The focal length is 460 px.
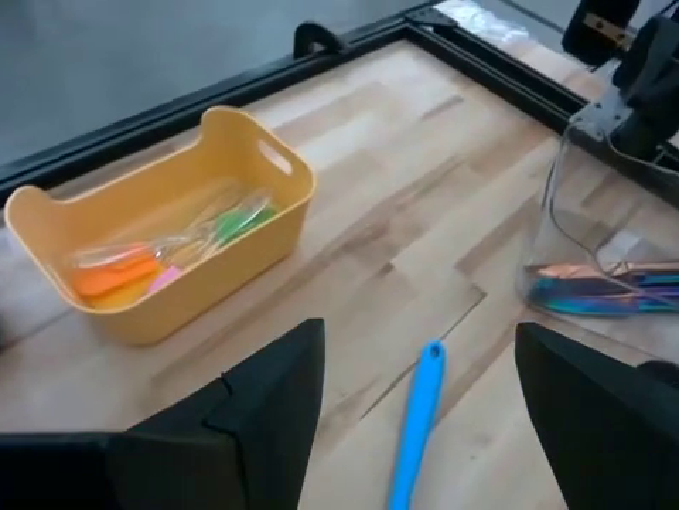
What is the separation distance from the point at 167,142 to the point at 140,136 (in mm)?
29

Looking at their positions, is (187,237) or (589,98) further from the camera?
(589,98)

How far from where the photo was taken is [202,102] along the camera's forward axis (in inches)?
22.48

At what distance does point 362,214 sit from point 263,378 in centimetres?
43.7

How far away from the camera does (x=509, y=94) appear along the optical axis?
66.2cm

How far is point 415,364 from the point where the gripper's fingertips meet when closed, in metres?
0.314

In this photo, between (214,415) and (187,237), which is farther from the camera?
(187,237)

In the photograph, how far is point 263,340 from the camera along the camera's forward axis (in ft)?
1.345

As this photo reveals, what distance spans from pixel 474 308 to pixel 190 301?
265 millimetres

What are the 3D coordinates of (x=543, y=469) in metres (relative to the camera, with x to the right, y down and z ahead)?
(0.170, 0.179, 0.364)

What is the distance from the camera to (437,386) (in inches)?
15.13

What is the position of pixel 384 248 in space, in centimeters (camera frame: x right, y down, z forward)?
(4.8, -0.7, 48.2)

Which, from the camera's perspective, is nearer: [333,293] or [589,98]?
[333,293]

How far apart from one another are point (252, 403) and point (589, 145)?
1.981ft

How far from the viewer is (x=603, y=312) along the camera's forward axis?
1.407 feet

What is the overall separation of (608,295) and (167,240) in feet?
1.434

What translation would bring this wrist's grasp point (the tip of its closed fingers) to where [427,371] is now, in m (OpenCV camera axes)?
(0.056, 0.080, 0.280)

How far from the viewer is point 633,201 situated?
0.532m

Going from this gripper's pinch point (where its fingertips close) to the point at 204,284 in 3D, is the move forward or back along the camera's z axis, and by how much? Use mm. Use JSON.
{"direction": "forward", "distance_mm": 268}

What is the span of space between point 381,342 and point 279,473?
13.70 inches

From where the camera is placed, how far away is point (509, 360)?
0.419 m

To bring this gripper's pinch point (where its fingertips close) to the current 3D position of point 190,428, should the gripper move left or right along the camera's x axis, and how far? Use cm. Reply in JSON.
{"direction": "left", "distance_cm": 3.9}

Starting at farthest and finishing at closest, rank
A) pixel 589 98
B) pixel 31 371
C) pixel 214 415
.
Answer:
pixel 589 98 > pixel 31 371 > pixel 214 415

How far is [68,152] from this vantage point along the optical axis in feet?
1.674

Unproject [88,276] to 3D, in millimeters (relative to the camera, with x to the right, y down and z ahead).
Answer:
(-212, 19, 406)

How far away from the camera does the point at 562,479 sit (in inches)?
3.21

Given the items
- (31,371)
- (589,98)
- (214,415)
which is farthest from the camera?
(589,98)
